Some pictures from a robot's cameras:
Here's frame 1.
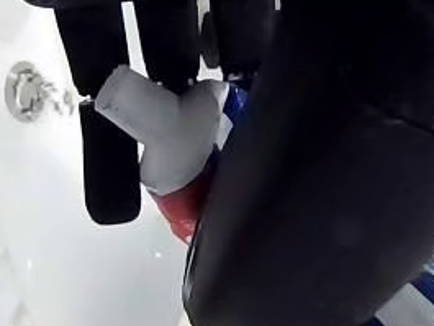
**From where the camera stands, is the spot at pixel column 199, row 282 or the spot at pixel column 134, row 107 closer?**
the spot at pixel column 199, row 282

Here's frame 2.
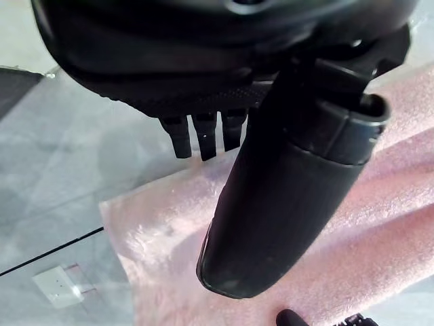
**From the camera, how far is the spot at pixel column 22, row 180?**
37.4 cm

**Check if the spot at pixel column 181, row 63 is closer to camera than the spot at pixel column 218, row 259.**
yes

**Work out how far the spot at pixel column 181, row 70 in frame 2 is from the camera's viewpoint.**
5.5 cm

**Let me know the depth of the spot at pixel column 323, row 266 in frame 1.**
6.7 cm

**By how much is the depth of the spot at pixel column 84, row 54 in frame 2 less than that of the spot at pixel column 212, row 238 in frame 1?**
2.7 cm

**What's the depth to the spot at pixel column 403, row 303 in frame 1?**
10.1 cm

